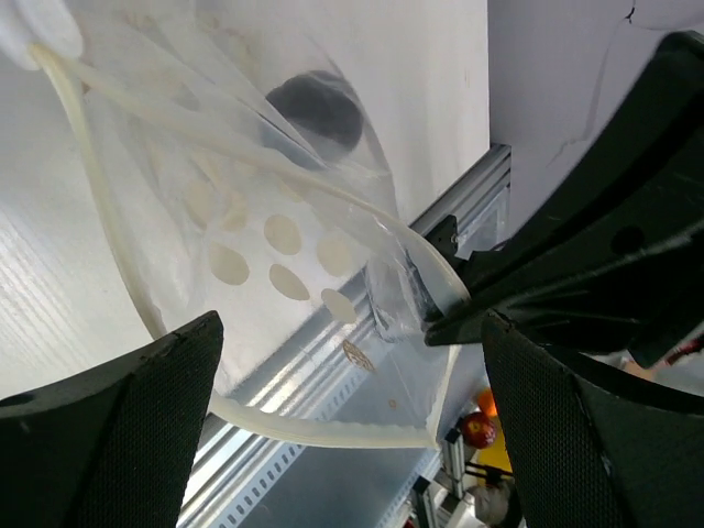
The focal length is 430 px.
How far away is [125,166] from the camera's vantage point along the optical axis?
273 mm

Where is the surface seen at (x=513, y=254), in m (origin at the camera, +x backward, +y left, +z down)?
(-0.159, -0.058, -0.005)

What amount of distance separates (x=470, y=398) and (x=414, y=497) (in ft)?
0.800

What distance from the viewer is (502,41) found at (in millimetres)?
647

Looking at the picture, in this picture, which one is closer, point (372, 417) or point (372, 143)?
point (372, 143)

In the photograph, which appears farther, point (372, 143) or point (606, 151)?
point (372, 143)

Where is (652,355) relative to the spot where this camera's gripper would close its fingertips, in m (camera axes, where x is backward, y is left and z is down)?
(-0.009, -0.113, 0.015)

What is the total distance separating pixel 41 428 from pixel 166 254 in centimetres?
26.7

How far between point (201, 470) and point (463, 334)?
1.079ft

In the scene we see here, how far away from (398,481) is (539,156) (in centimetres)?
61.7

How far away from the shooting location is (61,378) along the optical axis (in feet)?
0.918

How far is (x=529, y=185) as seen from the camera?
766mm

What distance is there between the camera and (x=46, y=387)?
0.267 feet

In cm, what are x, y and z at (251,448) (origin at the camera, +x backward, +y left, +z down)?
(-44.2, 10.8, 18.7)

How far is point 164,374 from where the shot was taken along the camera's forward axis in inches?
4.00

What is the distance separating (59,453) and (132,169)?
0.819 feet

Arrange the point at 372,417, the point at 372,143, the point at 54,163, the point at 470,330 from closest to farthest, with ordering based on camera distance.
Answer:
the point at 470,330 < the point at 54,163 < the point at 372,143 < the point at 372,417

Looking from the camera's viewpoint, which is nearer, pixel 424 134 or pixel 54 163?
pixel 54 163

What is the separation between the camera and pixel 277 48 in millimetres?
340

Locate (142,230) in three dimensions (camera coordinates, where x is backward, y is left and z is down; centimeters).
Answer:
(-29.2, 14.6, -2.5)

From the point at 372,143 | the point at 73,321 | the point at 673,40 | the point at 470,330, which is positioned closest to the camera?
the point at 673,40

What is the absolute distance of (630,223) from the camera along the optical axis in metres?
0.133

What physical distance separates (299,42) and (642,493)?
375 mm

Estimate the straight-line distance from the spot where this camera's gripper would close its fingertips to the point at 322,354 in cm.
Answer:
35.7

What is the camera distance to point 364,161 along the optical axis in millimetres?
459

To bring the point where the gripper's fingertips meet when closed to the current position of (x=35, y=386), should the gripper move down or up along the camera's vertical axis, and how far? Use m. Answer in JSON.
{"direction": "down", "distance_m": 0.058}

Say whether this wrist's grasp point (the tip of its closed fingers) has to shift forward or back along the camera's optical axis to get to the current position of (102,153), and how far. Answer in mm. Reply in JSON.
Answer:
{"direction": "forward", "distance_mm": 111}
